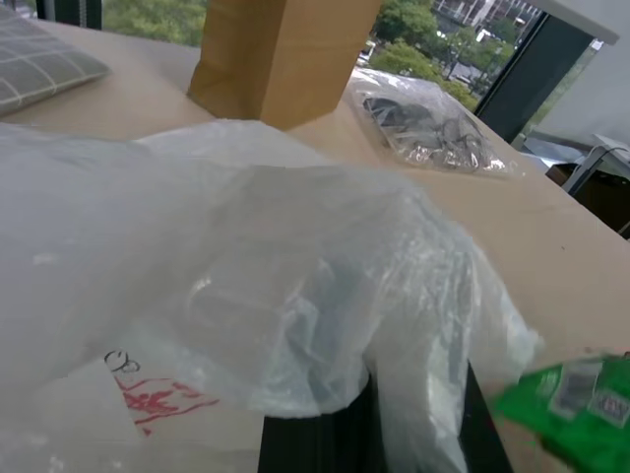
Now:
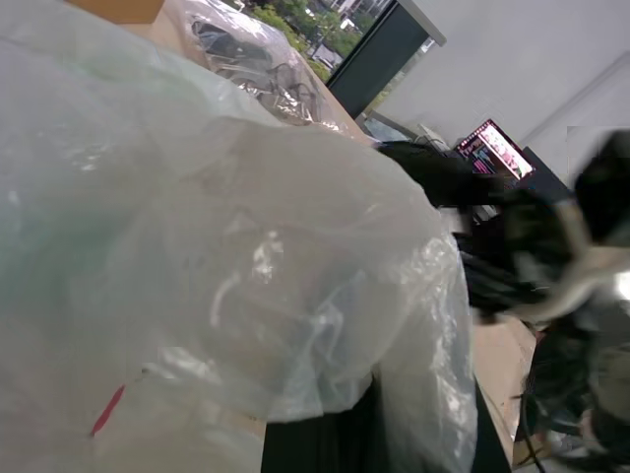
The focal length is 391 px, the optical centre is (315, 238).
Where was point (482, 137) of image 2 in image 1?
out of view
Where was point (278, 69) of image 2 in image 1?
[444, 125]
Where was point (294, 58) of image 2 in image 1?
[454, 107]
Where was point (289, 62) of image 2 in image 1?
[453, 115]
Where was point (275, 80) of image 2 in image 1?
[442, 136]
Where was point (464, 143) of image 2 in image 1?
out of view
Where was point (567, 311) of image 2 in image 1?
out of view
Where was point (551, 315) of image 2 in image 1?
out of view
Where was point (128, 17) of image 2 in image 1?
[317, 113]
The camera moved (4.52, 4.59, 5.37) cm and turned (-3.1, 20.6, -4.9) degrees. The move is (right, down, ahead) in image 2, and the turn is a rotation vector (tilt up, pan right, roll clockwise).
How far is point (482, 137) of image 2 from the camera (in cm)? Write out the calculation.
Same point in image 1: out of view, so can't triangulate
Depth ≈ 108.5 cm
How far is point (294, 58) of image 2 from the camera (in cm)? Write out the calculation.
Same point in image 1: (454, 107)
Lens distortion: small
Without the rotation = (454, 107) rotated by (3.1, -20.6, 4.9) degrees = (320, 98)
Shift in y = 98 - 58 = 40 px
Pixels from centre = 98 - 238 = -140 px
Depth = (focal length × move down - pixels from centre × move ahead) / shift = (391 × 4.59 - (-140) × 5.37) / 40 = (1794.69 - (-751.8)) / 40 = 2546.49 / 40 = 63.7 cm
